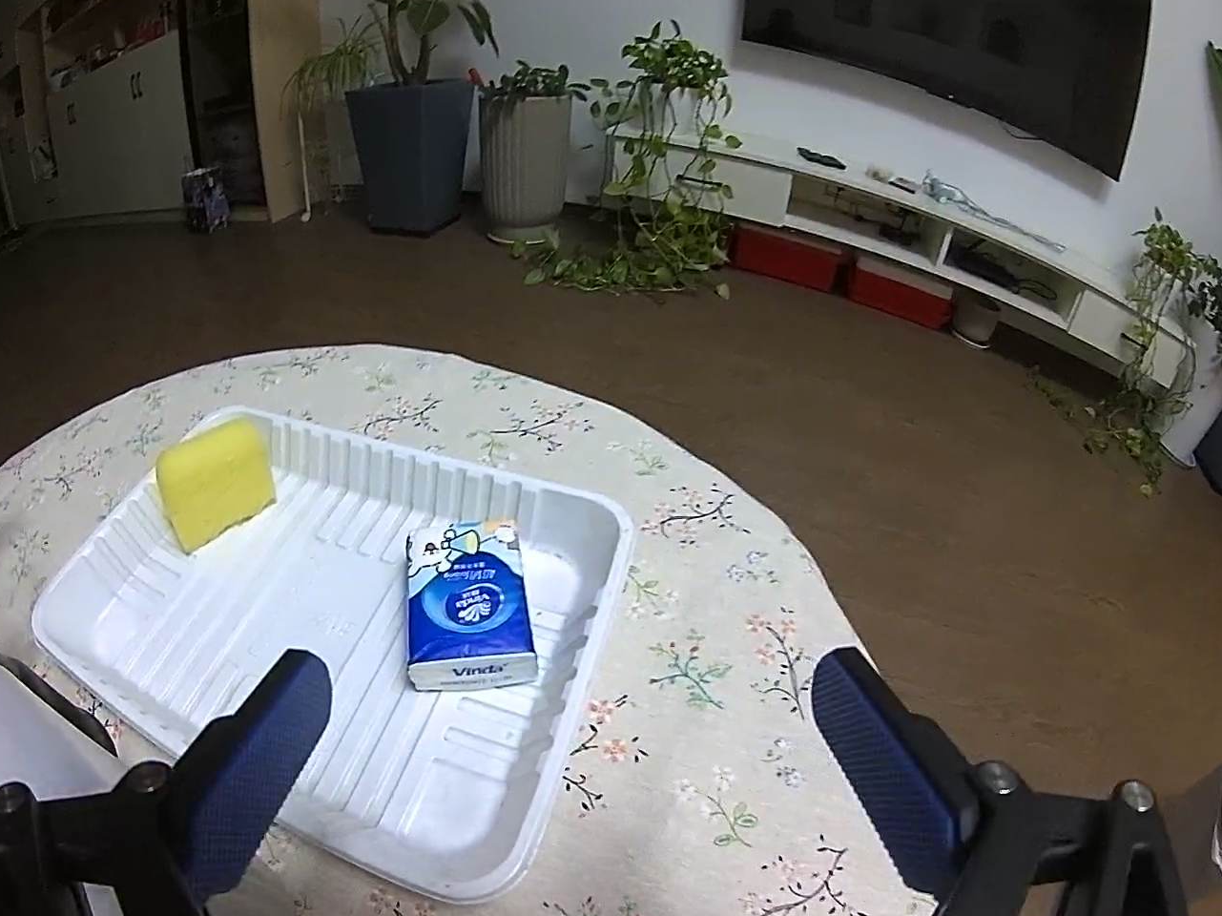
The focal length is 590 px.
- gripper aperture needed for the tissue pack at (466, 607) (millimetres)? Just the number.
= 50
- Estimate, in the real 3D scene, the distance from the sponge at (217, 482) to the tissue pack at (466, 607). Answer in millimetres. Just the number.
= 154
